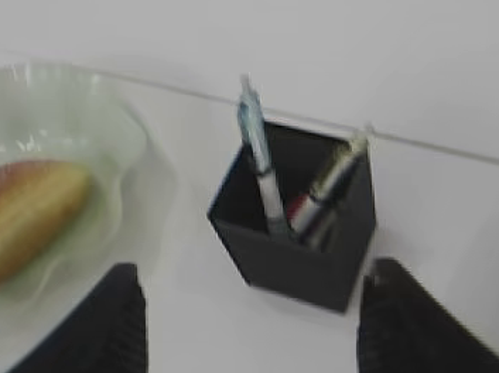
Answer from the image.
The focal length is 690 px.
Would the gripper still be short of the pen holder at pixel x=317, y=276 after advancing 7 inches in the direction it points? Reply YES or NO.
YES.
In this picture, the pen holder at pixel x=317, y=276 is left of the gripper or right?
From what I can see, right.
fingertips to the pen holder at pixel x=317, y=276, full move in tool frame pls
Move 1.7 inches right, 6.5 inches down and 9.0 inches forward.
